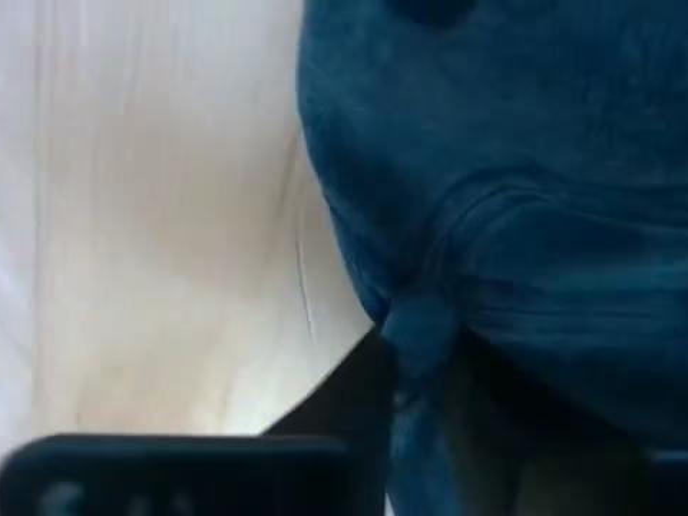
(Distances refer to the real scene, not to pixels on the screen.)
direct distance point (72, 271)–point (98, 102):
3.6 centimetres
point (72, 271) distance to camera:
9.6 centimetres
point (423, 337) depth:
9.6 centimetres
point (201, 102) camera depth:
8.1 centimetres
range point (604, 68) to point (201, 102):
6.9 centimetres
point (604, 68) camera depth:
7.7 centimetres
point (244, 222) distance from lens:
9.1 centimetres
